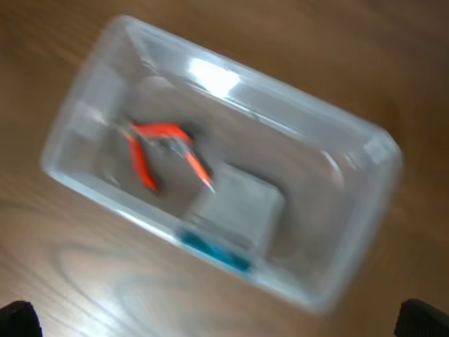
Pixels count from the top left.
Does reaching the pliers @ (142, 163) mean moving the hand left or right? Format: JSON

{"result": "left"}

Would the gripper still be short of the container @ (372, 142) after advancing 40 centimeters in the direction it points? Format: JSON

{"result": false}

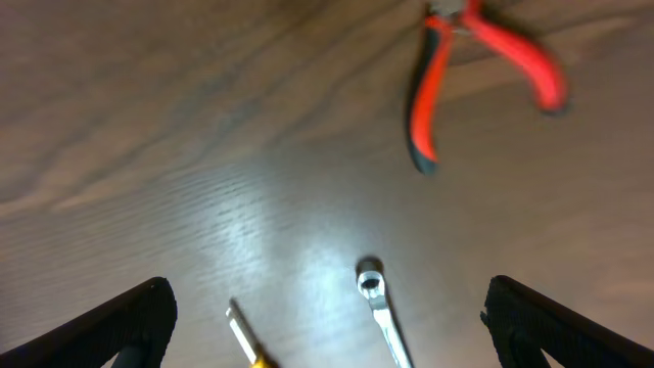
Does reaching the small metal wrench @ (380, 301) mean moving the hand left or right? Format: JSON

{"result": "right"}

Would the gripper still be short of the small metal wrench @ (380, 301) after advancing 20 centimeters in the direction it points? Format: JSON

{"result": false}

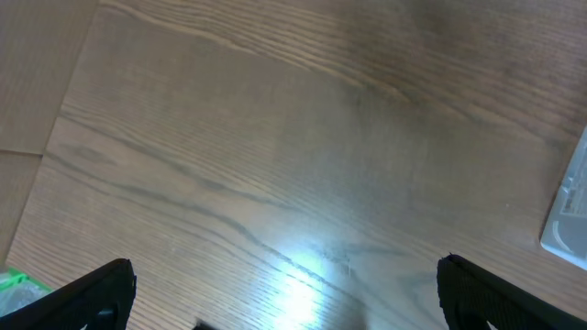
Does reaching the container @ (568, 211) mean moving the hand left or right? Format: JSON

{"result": "right"}

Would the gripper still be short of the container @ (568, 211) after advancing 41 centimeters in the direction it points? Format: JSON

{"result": false}

